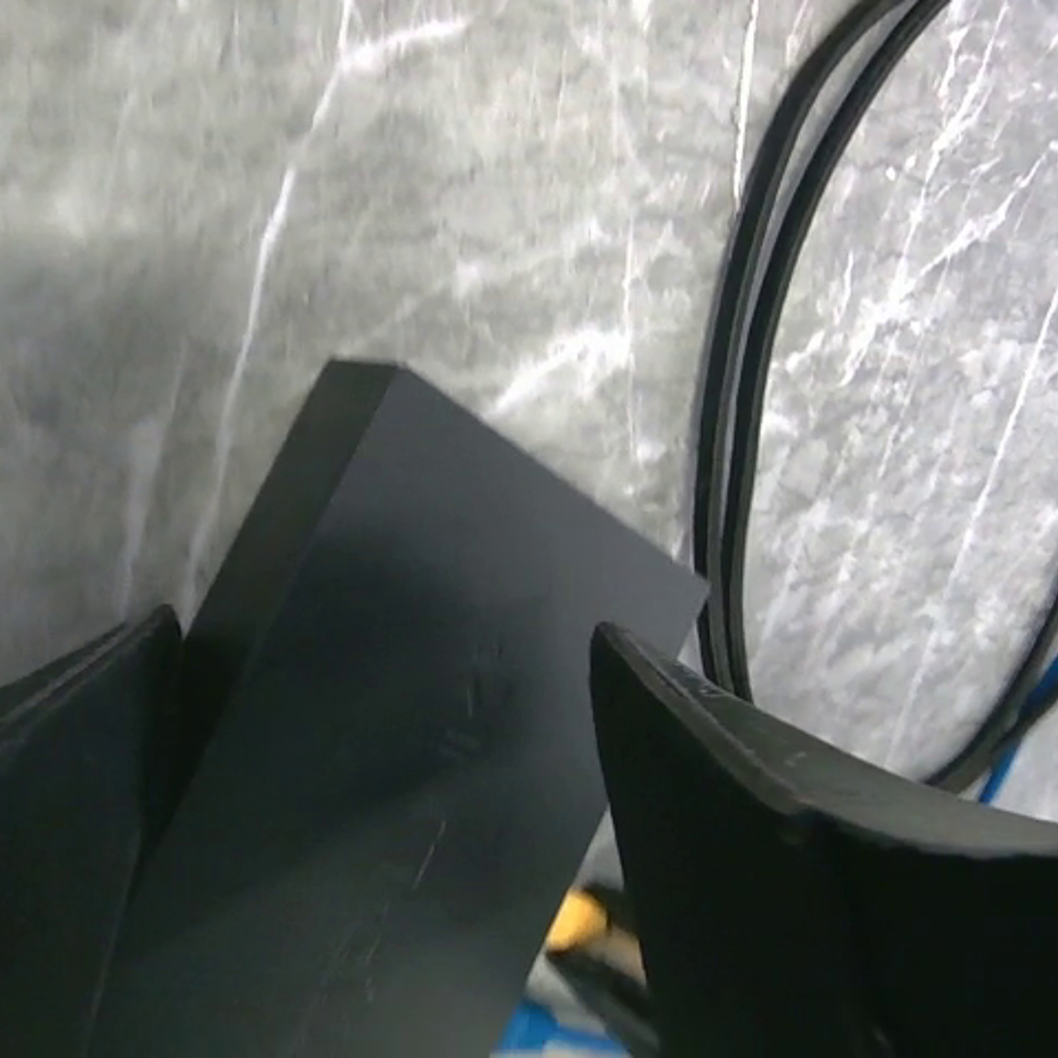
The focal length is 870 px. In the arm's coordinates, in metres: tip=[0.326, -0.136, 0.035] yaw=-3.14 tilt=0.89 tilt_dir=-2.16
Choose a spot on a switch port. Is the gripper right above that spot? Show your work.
Switch port: pixel (419, 728)
Going straight down, the gripper lands at: (381, 637)
Gap right in the image ≈ 0.008 m
Gap up in the image ≈ -0.018 m
Image right, in the arm's axes = (cos(yaw), sin(yaw)) = (cos(-3.14), sin(-3.14)) = (-1.000, -0.002)
Image up, in the arm's axes = (-sin(yaw), cos(yaw)) = (0.002, -1.000)
Move = gap right · image right + gap up · image up = 0.008 · (-1.000, -0.002) + (-0.018) · (0.002, -1.000) = (-0.008, 0.018) m
Target = tip + move = (0.326, -0.136) + (-0.008, 0.018) = (0.318, -0.118) m
Distance to move = √((-0.008)² + 0.018²) = 0.01970 m
Lined up (within 0.02 m)? 0.01970 < 0.02, so yes
